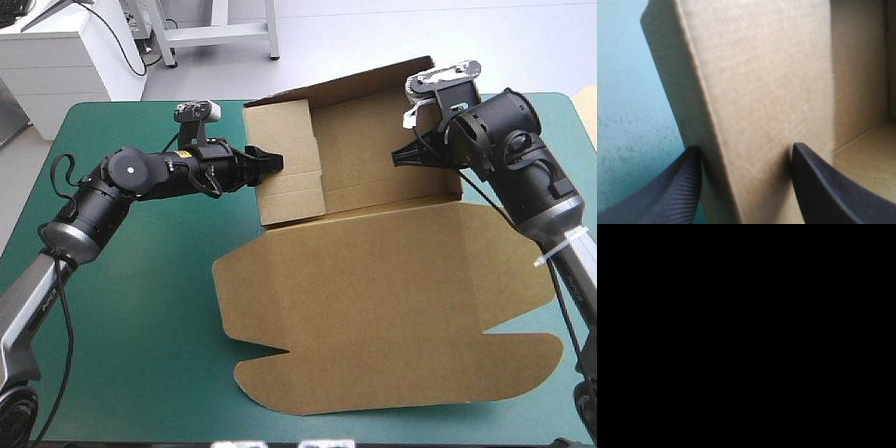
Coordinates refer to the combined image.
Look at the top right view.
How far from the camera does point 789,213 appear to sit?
0.13 m

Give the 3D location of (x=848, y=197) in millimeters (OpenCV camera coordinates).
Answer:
(32, 29, 71)

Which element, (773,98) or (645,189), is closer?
(645,189)

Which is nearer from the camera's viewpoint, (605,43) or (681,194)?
(681,194)

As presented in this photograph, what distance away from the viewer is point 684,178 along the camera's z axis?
0.09 m

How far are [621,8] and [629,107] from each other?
0.685ft

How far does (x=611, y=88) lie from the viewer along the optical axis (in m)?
0.35

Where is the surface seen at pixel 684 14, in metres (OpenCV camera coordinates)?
(-0.019, -0.027, 0.073)

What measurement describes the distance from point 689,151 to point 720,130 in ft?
0.09

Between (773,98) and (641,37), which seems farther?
(641,37)

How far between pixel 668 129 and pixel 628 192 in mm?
102

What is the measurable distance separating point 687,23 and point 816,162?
2.84 inches

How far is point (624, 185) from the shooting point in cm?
29.8

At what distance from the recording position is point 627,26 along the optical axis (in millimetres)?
422

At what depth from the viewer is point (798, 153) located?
10.5 cm

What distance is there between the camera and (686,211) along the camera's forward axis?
0.09 meters

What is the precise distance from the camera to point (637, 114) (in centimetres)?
35.0
